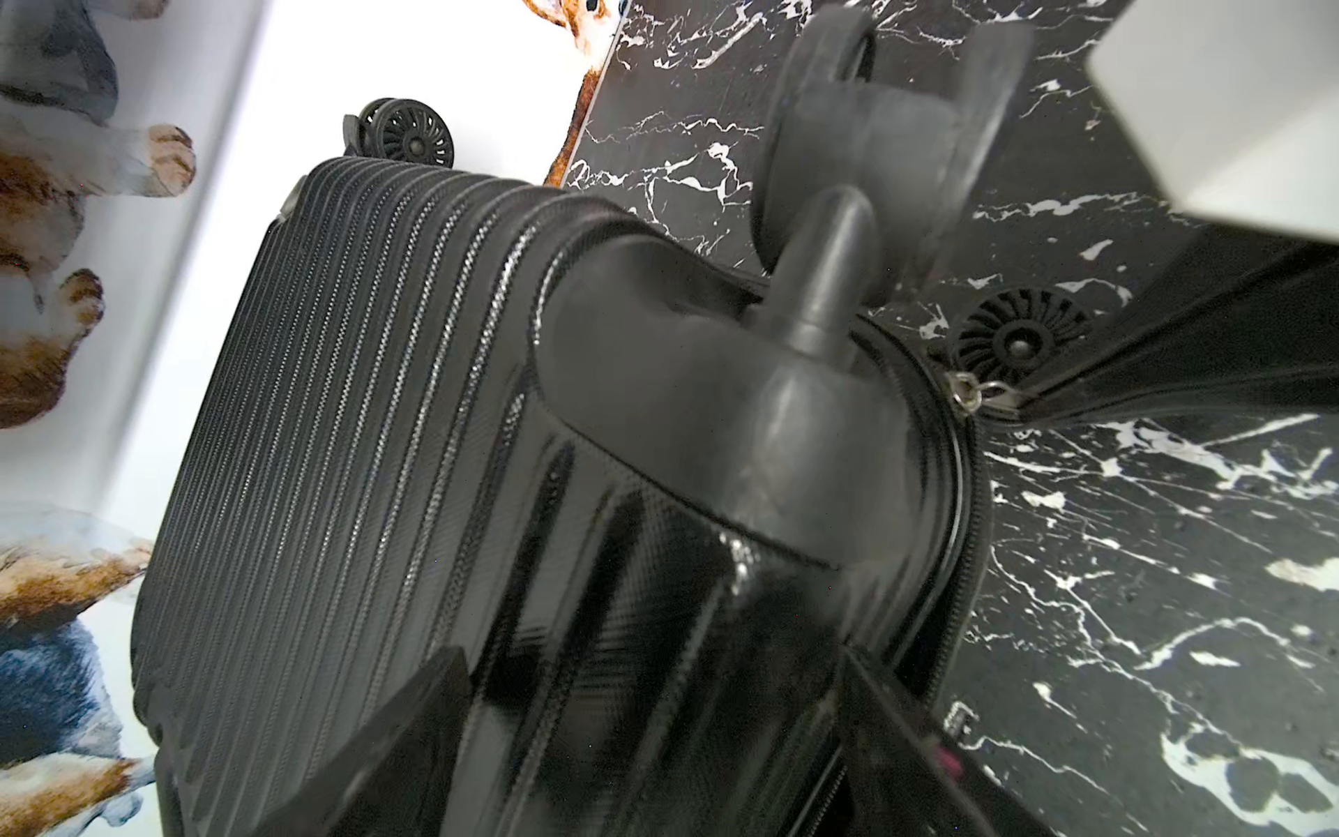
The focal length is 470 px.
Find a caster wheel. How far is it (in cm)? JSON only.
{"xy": [406, 129], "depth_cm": 37.6}
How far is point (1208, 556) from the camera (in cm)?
17.5
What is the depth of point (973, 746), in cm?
20.3
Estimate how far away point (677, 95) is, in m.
0.40
